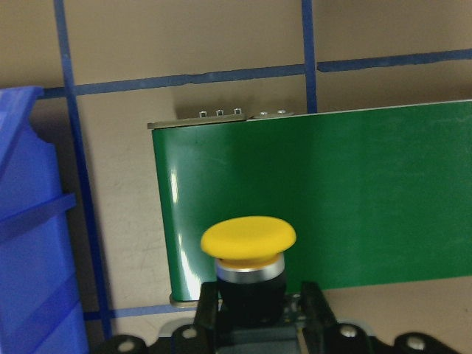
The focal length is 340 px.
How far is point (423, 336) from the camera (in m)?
0.106
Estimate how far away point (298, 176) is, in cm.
28.8
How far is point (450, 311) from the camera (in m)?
0.383
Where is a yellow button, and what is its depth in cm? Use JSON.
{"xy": [246, 237], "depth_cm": 14.9}
